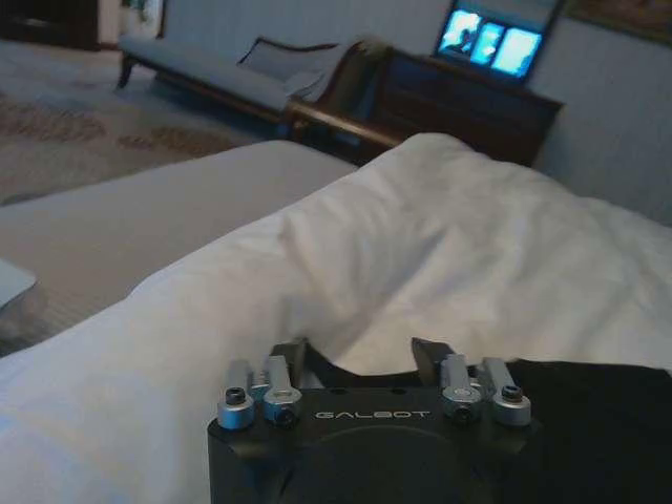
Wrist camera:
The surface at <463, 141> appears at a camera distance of 2725mm.
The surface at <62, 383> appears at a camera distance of 167mm.
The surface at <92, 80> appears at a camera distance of 3099mm.
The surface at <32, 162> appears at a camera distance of 1767mm.
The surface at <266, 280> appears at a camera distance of 291mm.
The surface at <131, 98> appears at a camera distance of 2994mm.
